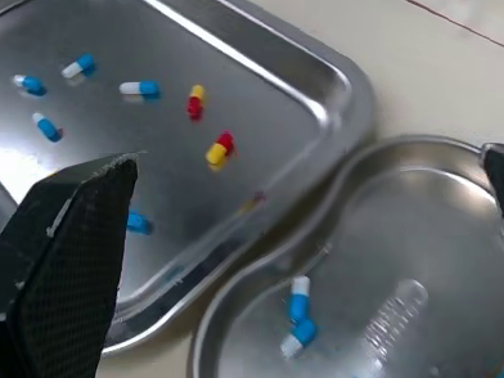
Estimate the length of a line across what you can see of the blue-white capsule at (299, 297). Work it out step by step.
Actual span ≈ 1.9 cm
Opposite edges: (299, 277), (299, 322)
Span in the image = 322 - 277 = 45 px
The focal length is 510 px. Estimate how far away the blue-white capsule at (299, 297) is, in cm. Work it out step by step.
Depth = focal length · actual span / span in the image = 510 · 1.9 / 45 = 21.5 cm
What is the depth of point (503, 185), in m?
0.095
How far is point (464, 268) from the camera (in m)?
0.224
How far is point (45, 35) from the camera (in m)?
0.357
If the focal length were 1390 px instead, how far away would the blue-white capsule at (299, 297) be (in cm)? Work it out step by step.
Depth = focal length · actual span / span in the image = 1390 · 1.9 / 45 = 58.7 cm
